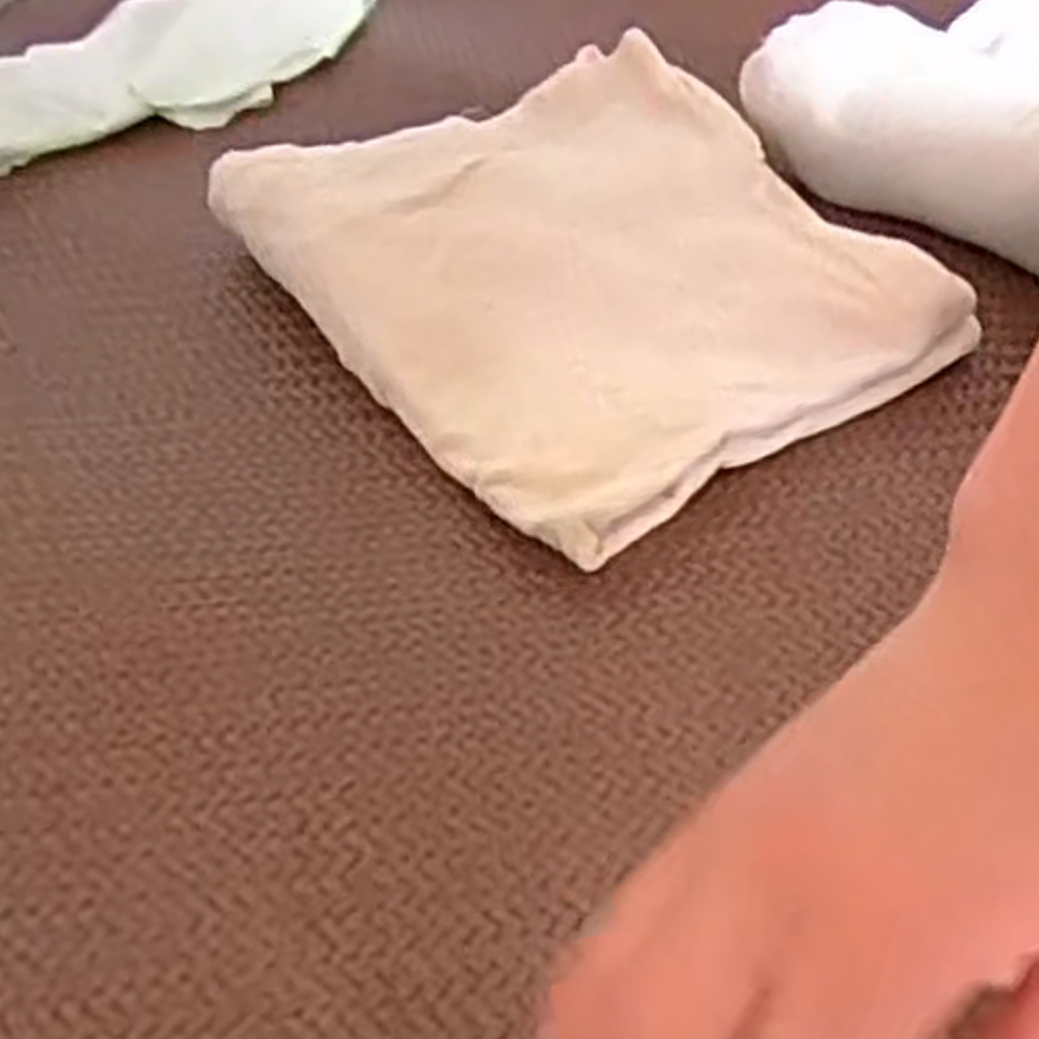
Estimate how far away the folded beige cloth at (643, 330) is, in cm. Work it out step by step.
Edge pixels: (228, 154), (596, 570)
Actual size ≈ 19.4 cm
Size in pixels = √((596 - 228)² + (570 - 154)²) = 555 px
Focal length ≈ 1410 px
Depth = focal length × actual size / size in pixels = 1410 × 19.4 / 555 = 49.3 cm
